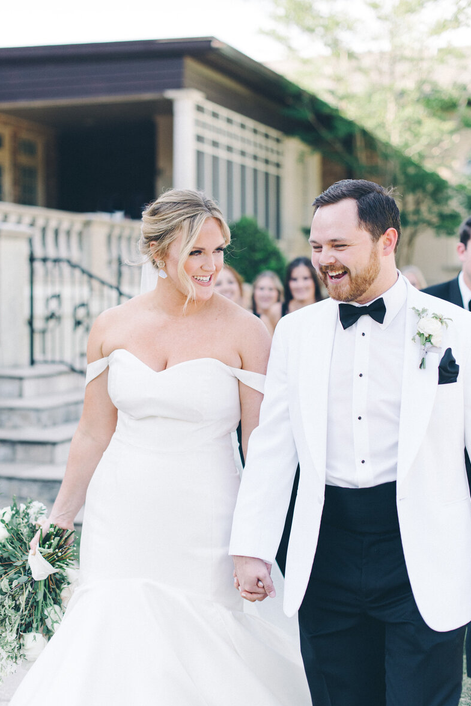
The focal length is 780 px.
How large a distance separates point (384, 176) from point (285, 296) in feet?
42.4

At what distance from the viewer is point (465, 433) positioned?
8.55 feet

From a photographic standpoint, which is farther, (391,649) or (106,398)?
(106,398)

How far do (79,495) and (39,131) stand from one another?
17.2 m

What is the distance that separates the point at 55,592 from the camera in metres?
3.27

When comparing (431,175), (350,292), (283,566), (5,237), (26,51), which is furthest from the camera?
(431,175)

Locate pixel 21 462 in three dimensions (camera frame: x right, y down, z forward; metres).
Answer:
(-1.99, 1.02, 7.28)

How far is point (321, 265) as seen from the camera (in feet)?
8.53

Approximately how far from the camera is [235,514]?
282 cm

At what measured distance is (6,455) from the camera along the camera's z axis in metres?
7.32

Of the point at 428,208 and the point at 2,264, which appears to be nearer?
the point at 2,264

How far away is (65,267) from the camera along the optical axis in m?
13.0

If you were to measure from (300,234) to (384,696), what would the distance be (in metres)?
17.4

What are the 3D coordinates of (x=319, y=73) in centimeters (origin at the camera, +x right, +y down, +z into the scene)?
(189, -624, 1751)

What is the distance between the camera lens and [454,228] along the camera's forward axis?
18.9 meters

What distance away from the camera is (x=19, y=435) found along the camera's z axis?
7.30 m

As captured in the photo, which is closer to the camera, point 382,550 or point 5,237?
point 382,550

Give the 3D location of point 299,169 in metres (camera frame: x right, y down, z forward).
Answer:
(1.64, -4.70, 20.08)

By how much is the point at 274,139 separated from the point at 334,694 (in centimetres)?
1716

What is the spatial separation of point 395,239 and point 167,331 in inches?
40.4

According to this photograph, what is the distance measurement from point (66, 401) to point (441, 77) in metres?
14.0

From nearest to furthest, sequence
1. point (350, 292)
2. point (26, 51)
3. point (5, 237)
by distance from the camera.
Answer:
point (350, 292)
point (5, 237)
point (26, 51)

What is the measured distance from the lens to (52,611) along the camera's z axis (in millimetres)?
3248
